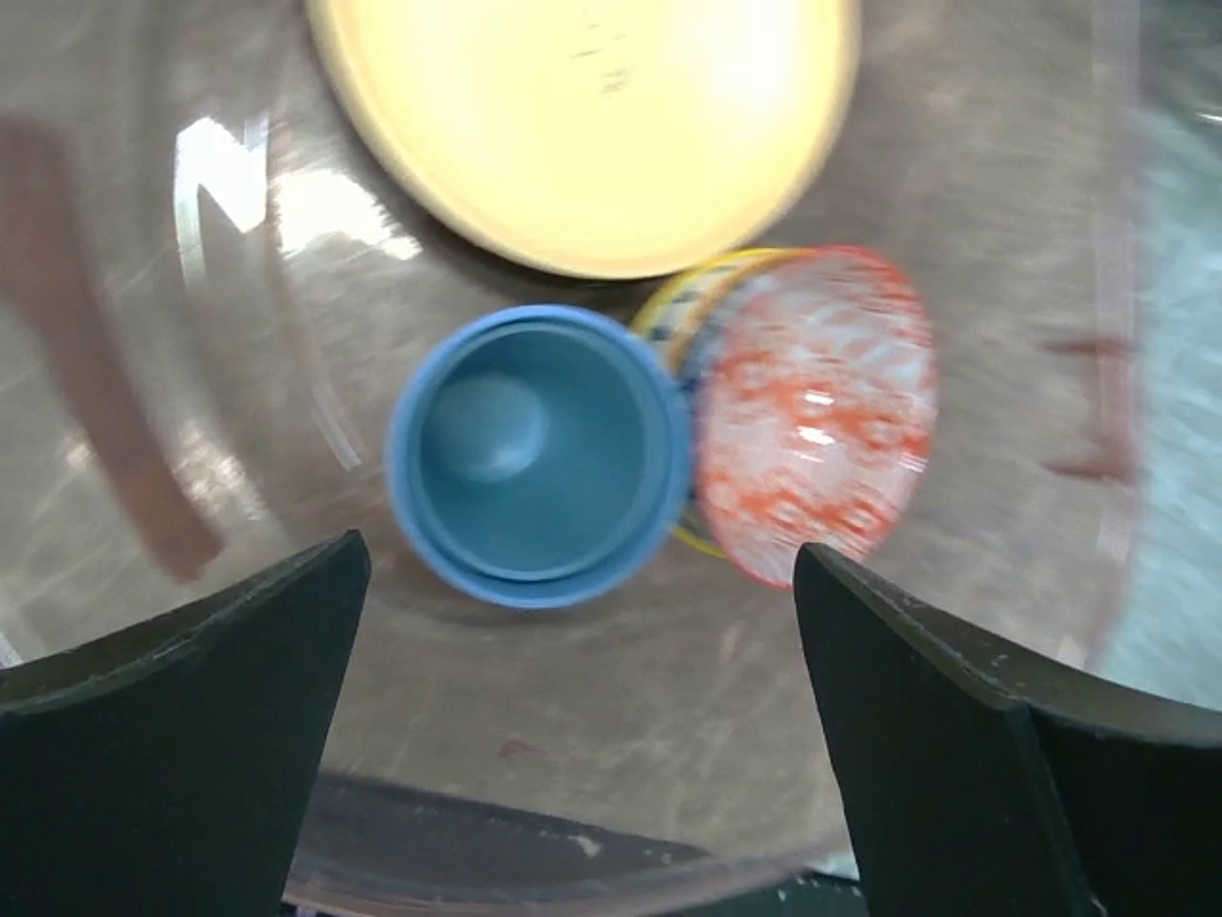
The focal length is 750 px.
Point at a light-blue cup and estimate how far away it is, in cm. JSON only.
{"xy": [541, 434], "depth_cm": 33.4}
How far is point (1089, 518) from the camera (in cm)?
45.3
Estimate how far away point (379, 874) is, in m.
0.358
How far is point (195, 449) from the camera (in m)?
0.307
